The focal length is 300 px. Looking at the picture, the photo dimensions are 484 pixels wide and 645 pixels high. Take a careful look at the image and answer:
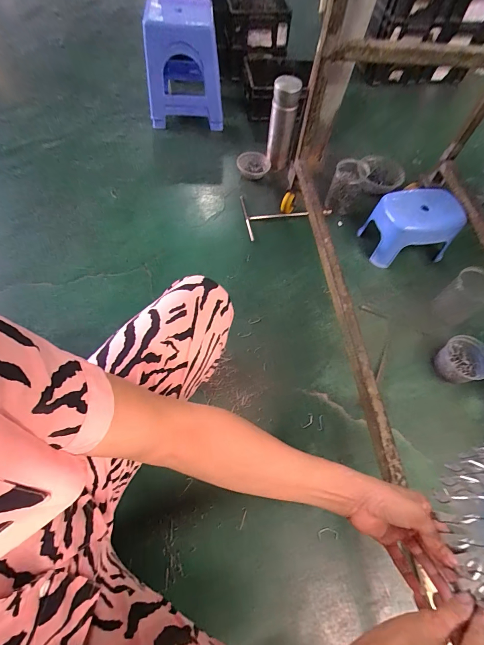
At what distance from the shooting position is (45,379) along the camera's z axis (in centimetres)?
19.4

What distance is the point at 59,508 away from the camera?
199 mm

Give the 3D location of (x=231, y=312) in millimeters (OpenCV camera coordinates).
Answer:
(-16, -13, 497)

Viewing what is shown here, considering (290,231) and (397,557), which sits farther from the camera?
(290,231)

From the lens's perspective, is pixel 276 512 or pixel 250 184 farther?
pixel 250 184

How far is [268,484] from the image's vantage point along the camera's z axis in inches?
12.72

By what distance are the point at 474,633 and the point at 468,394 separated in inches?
24.56

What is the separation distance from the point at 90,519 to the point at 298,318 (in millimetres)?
631

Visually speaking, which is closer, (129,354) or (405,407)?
(129,354)

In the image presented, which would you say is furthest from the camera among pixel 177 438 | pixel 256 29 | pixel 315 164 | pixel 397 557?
pixel 256 29

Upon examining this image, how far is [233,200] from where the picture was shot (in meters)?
1.062

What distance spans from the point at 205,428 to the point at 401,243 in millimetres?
845

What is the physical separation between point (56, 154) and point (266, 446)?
1.191 m

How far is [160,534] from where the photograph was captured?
56.7 cm

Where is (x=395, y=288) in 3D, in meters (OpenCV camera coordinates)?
(0.460, -0.097, 0.896)

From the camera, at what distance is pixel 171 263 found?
90.5cm

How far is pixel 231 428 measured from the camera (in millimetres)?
323

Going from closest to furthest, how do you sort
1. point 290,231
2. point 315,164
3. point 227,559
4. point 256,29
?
point 227,559 < point 290,231 < point 315,164 < point 256,29

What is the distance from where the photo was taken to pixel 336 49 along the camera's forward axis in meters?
0.761

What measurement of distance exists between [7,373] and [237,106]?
153.1 cm

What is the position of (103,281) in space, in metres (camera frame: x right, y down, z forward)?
(-0.379, -0.108, 0.856)

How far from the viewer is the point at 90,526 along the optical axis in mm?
374

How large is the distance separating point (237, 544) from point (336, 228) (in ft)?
3.085
